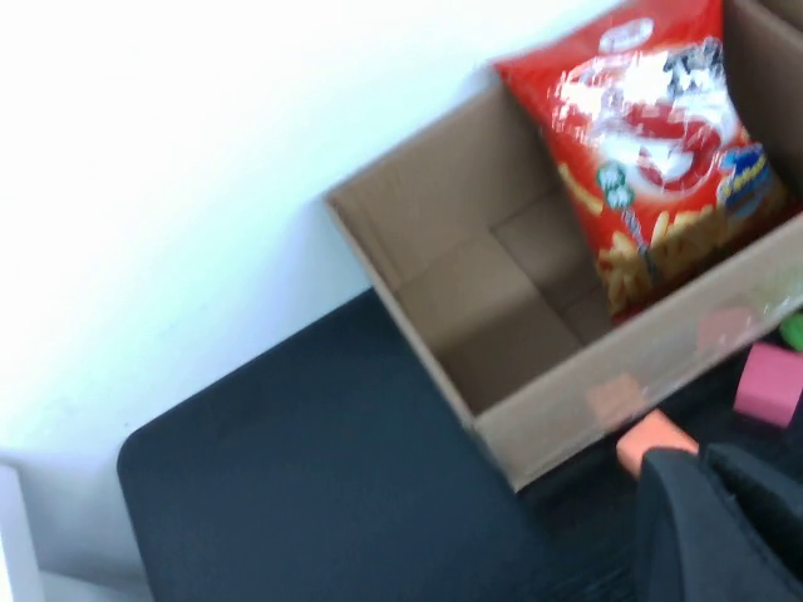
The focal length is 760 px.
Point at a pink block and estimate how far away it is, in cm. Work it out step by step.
Position in the image: (771, 385)
Edge pixels: (760, 418), (783, 349)
Span in the image = √((783 − 760)² + (418 − 349)²) = 73 px
True span ≈ 5.0 cm
Distance from the camera = focal length × true span ÷ span in the image = 760 × 5.0 ÷ 73 = 52.1 cm
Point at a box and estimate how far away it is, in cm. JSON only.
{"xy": [458, 225], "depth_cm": 63.6}
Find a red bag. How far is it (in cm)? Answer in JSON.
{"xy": [668, 178], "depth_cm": 52.9}
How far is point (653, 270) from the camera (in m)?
0.566
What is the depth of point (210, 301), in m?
0.597
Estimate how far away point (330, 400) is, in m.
0.634
